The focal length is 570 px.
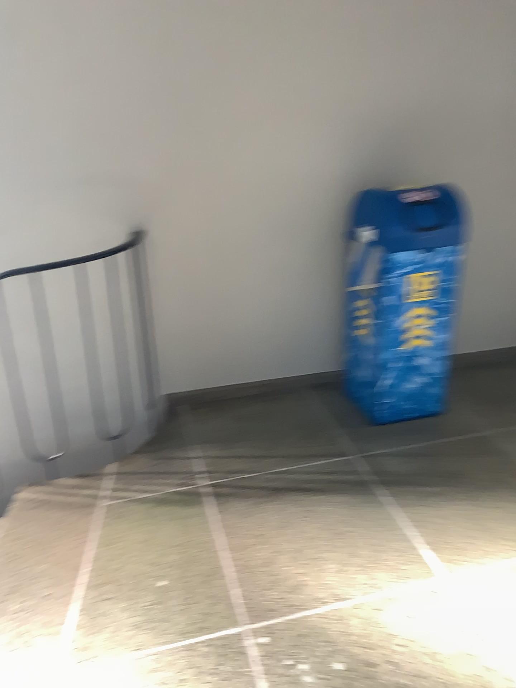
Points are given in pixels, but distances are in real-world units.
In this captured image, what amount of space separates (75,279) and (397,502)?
1705 millimetres

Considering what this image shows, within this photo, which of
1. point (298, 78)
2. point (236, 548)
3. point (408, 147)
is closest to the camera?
point (236, 548)

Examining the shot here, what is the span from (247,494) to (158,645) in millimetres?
722

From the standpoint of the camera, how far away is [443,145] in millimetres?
2822

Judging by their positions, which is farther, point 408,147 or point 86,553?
point 408,147

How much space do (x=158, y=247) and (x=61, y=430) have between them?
1052 millimetres

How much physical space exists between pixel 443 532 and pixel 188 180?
1805 millimetres

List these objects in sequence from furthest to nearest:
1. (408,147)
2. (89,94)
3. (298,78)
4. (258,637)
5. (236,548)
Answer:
(408,147), (298,78), (89,94), (236,548), (258,637)

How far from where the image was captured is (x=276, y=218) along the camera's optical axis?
2.76 metres

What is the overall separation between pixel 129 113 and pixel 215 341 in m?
1.14

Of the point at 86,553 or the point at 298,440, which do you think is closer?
the point at 86,553

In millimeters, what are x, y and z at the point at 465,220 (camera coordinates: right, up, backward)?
(1059, 626, -2947)

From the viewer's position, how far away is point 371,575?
6.18 ft

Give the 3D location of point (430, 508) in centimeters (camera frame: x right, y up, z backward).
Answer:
(65, -63, -218)

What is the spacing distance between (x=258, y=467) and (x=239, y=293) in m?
0.89

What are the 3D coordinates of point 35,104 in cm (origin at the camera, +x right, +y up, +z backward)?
(-91, 97, -233)

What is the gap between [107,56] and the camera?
2.33 metres

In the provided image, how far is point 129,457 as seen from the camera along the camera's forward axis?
2598 millimetres

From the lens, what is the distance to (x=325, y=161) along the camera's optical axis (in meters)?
2.71

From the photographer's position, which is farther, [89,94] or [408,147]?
[408,147]

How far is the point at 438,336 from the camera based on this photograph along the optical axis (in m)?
2.66

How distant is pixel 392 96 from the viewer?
267 cm

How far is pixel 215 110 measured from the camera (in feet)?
8.22
